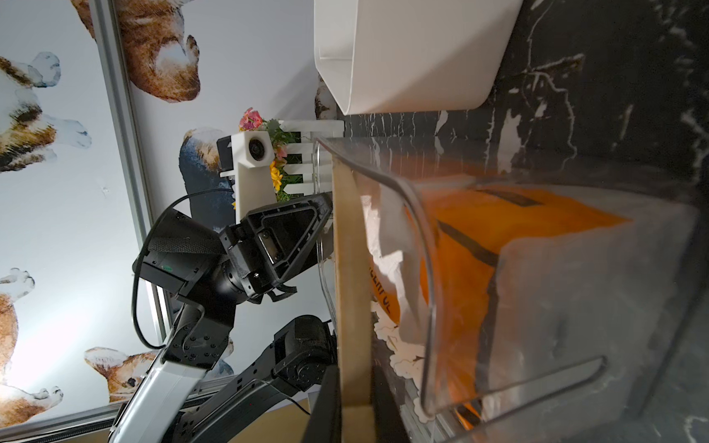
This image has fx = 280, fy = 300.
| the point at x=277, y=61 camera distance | 60.6 centimetres. |
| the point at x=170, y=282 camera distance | 29.3 centimetres. |
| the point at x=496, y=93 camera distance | 17.5 centimetres. |
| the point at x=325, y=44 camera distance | 24.6 centimetres. |
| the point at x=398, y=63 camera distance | 15.0 centimetres. |
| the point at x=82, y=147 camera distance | 55.0 centimetres. |
